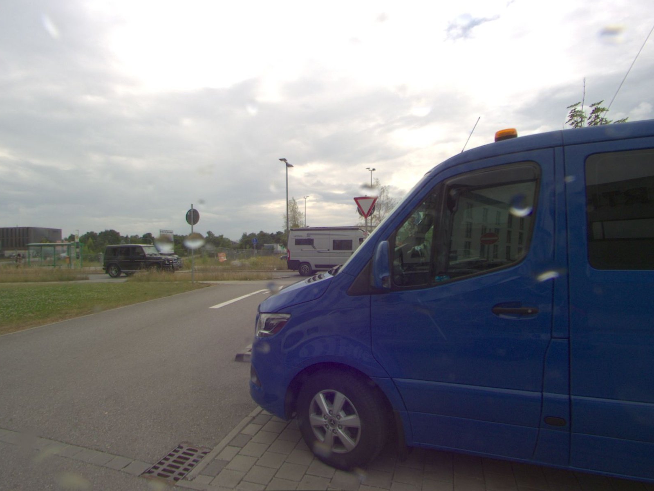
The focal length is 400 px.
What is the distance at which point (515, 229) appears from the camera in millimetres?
2544

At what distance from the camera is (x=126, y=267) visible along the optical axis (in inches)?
946

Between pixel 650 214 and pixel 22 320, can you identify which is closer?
pixel 650 214

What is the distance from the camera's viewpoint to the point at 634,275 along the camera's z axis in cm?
229

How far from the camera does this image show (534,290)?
2420mm

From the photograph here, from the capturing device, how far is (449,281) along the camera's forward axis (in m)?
2.63

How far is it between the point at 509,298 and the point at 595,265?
481 millimetres

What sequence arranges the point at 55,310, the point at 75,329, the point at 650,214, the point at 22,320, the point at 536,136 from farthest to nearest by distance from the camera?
the point at 55,310
the point at 22,320
the point at 75,329
the point at 650,214
the point at 536,136

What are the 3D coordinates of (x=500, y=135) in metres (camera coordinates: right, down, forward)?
(1.14, -0.70, 2.74)

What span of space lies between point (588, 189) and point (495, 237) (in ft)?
1.77

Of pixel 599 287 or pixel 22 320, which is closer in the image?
pixel 599 287

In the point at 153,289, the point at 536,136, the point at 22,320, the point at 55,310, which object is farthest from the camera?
the point at 153,289

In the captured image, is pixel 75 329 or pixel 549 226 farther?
pixel 75 329

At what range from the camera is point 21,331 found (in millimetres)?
6863

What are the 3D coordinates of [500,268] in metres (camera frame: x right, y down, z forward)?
(1.06, 0.14, 2.52)

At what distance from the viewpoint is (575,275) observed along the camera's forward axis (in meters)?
2.36

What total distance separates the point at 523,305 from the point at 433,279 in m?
0.52

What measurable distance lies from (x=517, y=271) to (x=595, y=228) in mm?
461

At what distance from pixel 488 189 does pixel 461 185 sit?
0.54 feet

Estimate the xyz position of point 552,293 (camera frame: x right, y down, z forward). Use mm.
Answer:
(1293, 267, 2391)

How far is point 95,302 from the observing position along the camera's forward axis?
10.1 metres

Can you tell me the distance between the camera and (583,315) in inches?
91.7

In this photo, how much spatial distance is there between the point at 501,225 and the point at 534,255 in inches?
9.9
